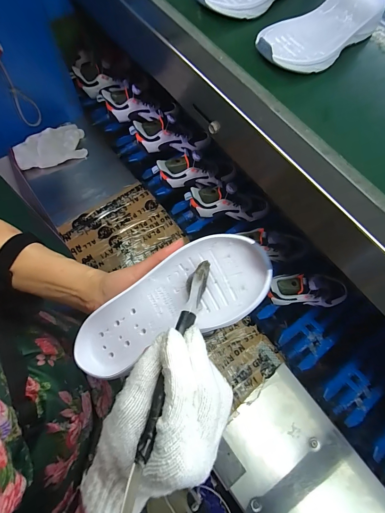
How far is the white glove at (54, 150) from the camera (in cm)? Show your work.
Edges: (13, 154), (84, 134)
Physical span ≈ 19.5 cm
Apparent span = √((84 - 13)² + (154 - 134)²) = 74 px
Focal length ≈ 290 px
Depth = focal length × physical span / apparent span = 290 × 19.5 / 74 = 76.4 cm
